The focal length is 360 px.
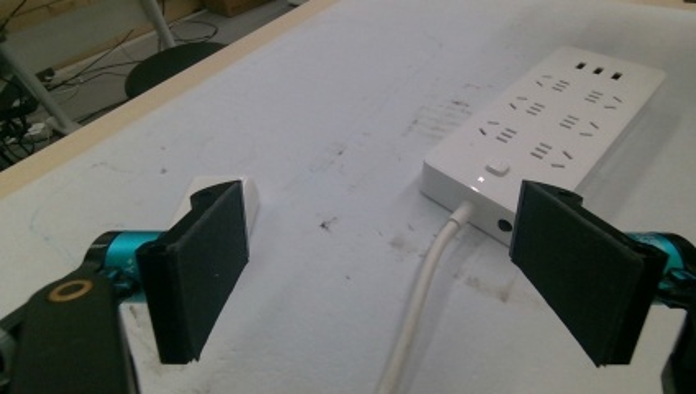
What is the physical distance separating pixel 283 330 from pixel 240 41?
1.365ft

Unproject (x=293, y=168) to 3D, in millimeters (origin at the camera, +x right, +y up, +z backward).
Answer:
(-45, 23, -289)

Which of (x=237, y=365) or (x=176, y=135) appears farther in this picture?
(x=176, y=135)

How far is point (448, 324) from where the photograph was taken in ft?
0.64

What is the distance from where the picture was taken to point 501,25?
0.43 meters

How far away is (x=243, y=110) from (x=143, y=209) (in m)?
0.14

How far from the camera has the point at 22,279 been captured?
23.6 centimetres

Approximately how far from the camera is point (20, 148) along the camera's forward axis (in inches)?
56.91

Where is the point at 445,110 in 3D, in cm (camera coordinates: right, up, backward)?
(8.9, 7.9, -32.5)

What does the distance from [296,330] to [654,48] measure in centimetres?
45.4

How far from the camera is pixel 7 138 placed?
4.866ft

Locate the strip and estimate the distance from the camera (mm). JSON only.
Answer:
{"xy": [542, 123], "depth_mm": 256}

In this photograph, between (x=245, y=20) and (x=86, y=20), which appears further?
(x=245, y=20)

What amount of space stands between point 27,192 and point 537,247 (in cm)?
37.7

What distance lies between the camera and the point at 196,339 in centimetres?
7.4

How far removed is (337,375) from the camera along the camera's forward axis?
0.18 meters

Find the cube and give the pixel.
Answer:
[250,196]

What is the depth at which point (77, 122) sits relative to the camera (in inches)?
63.57

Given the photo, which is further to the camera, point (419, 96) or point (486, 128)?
point (419, 96)
